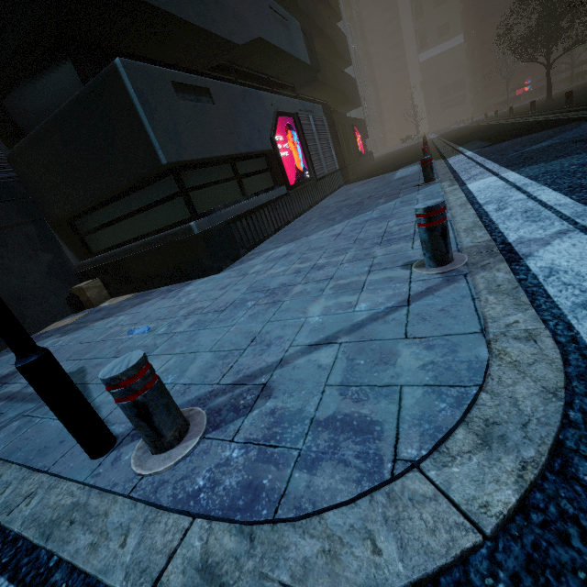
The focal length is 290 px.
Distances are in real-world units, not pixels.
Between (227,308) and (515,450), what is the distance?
9.60ft

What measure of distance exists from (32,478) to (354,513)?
209 cm

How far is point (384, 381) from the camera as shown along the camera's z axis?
1.57 metres

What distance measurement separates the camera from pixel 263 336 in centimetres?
253

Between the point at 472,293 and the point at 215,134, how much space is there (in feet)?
19.4

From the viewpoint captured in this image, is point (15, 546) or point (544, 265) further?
point (544, 265)

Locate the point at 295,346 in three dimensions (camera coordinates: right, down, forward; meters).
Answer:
(0.02, 0.40, 2.20)

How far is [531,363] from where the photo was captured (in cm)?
139

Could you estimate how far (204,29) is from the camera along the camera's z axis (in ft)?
20.5

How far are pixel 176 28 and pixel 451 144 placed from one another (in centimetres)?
1445

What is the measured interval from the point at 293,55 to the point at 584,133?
9.26 m

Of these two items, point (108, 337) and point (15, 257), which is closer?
point (108, 337)

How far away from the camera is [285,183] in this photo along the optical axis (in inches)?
335

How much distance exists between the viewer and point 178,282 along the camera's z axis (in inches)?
232

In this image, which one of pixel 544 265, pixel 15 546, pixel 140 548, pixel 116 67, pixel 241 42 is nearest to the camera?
pixel 140 548

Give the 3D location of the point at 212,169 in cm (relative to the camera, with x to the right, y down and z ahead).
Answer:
(-175, -268, 633)

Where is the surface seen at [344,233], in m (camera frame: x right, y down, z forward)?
(0.87, -1.02, 5.00)

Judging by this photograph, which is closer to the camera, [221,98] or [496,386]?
[496,386]

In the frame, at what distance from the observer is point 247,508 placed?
119 centimetres

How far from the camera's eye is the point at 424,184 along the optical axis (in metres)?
6.62

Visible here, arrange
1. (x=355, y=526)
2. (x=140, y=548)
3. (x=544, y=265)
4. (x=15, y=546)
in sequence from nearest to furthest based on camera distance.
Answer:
(x=355, y=526) < (x=140, y=548) < (x=15, y=546) < (x=544, y=265)

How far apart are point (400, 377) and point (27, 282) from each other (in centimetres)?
777

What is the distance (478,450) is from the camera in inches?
43.9
